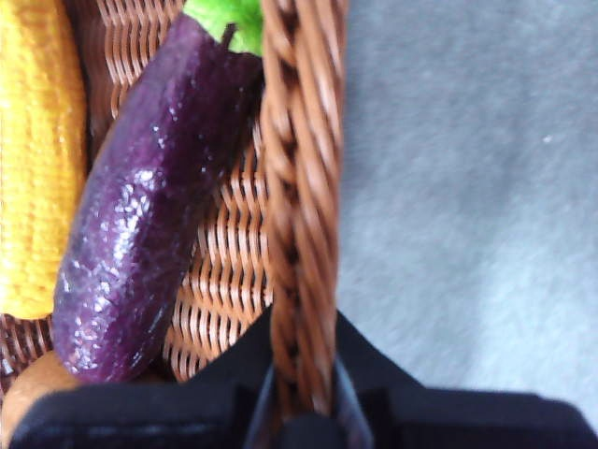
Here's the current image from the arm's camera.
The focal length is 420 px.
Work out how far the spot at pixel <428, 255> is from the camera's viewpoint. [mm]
Approximately 158 mm.
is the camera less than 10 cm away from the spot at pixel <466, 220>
No.
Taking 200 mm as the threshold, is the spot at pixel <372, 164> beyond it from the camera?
No.
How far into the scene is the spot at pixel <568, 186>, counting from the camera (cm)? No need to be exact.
I'd estimate 14 cm.
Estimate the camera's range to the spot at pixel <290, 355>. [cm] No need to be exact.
I'd say 9 cm.
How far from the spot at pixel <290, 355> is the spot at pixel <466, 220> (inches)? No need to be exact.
Roughly 4 in.
